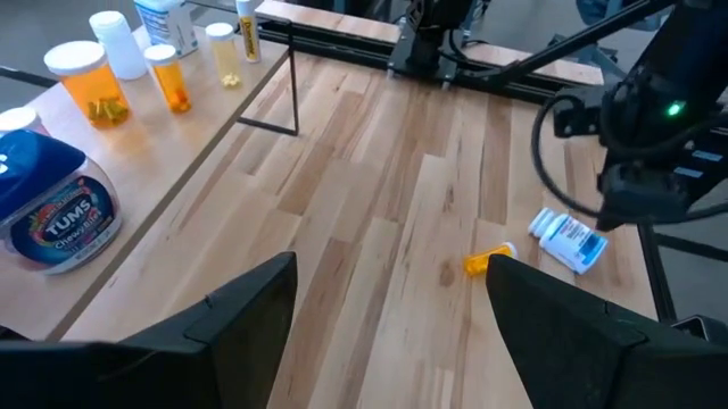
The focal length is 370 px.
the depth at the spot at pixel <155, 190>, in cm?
31.3 centimeters
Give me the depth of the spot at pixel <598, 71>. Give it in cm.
75.9 centimeters
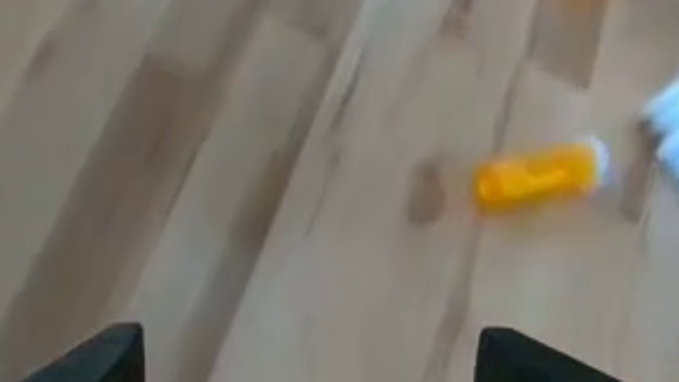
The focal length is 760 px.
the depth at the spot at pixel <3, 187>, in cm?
31.2 centimeters
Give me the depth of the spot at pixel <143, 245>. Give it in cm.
32.2 centimeters
